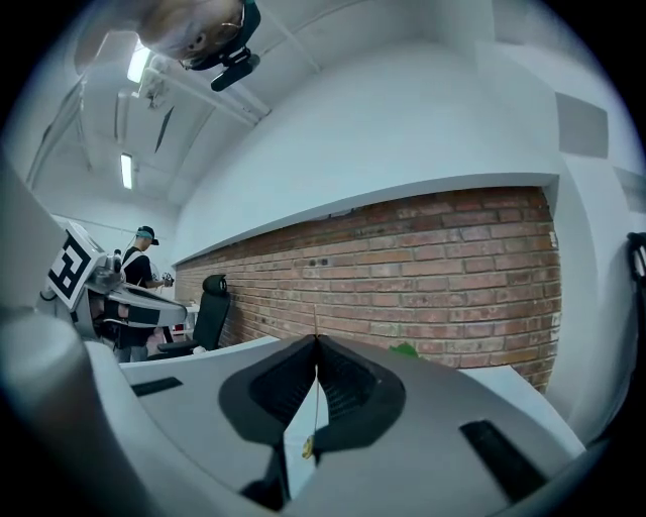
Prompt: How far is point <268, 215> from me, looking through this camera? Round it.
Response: Approx. 81cm.

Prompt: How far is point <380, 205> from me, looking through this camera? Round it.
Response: Approx. 63cm.

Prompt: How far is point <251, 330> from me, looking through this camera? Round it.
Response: Approx. 97cm.

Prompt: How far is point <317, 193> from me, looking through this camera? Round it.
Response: Approx. 65cm.

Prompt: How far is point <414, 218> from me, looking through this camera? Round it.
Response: Approx. 54cm.

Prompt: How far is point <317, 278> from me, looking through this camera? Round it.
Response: Approx. 74cm.

